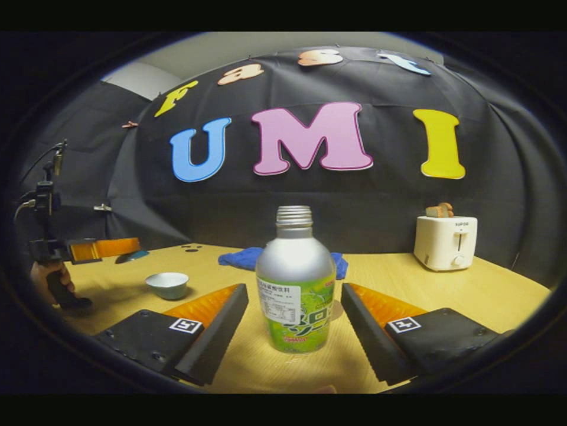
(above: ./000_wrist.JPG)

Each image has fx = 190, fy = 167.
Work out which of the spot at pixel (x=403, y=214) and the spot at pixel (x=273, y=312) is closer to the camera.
the spot at pixel (x=273, y=312)
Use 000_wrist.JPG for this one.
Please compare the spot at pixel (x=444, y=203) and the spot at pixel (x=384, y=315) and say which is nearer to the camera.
the spot at pixel (x=384, y=315)
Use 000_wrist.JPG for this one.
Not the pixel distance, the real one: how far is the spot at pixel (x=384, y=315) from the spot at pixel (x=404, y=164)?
0.520 metres
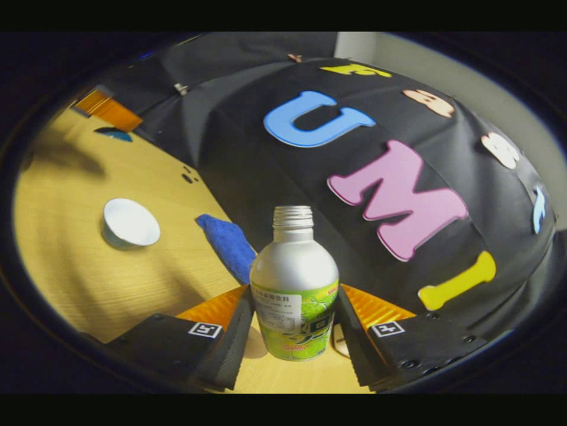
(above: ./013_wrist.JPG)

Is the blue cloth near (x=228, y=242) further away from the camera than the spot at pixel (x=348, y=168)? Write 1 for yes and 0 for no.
0
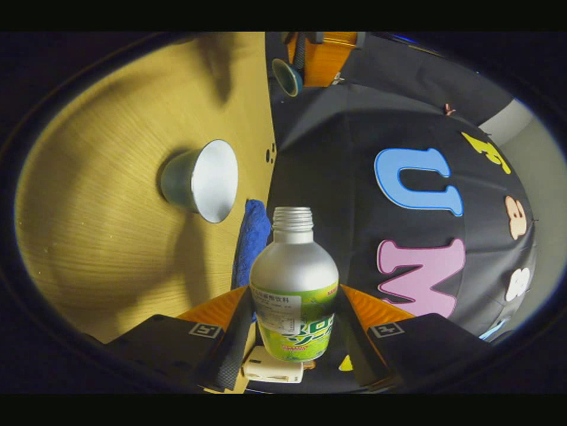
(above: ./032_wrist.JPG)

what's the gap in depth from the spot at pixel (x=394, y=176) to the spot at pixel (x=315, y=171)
0.099 metres
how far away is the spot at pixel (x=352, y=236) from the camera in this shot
0.501 metres
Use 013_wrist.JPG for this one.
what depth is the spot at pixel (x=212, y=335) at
0.065 metres
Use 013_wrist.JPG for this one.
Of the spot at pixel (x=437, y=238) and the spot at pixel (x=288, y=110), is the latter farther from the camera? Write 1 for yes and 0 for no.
1
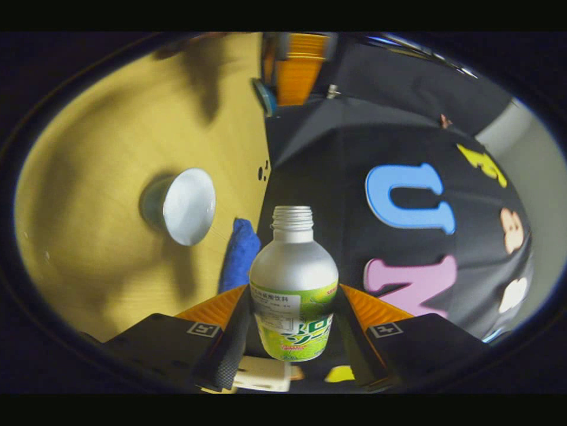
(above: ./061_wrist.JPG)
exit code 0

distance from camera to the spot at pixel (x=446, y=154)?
0.534 metres
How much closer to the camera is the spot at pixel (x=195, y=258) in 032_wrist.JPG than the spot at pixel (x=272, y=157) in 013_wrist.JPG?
0.371 metres
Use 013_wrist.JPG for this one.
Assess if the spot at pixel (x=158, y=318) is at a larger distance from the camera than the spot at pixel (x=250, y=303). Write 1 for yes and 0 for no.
0
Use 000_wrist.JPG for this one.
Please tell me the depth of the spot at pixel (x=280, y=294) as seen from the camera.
0.132 metres
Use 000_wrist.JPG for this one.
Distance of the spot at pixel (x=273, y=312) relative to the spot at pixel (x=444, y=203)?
0.476 metres
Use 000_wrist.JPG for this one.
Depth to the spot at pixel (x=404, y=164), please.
0.452 metres
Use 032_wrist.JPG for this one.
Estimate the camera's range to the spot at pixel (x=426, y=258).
0.415 metres
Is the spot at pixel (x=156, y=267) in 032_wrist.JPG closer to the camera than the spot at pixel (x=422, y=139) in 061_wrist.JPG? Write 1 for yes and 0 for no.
1
